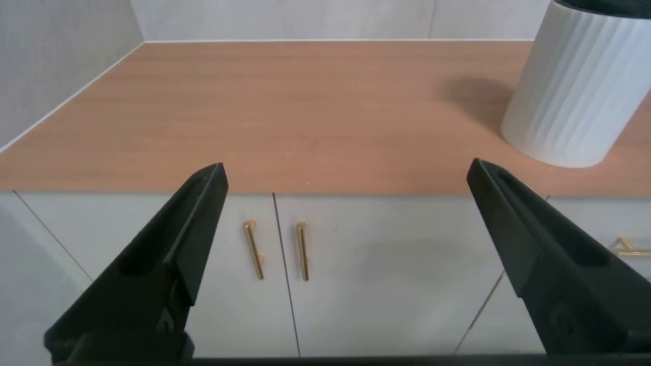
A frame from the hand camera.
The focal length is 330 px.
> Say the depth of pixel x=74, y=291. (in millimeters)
The camera is 689mm from pixel x=74, y=291.
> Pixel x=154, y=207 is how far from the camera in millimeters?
Roughly 495mm.
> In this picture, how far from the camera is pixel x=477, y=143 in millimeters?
About 520mm.
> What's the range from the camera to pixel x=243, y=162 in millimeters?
I'd say 493mm.
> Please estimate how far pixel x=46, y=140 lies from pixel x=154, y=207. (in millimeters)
That's roughly 245mm.
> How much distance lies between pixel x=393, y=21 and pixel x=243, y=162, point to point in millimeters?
Around 625mm.
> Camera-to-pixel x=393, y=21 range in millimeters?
Looks like 869mm.
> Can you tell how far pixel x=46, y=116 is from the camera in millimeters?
About 615mm from the camera.
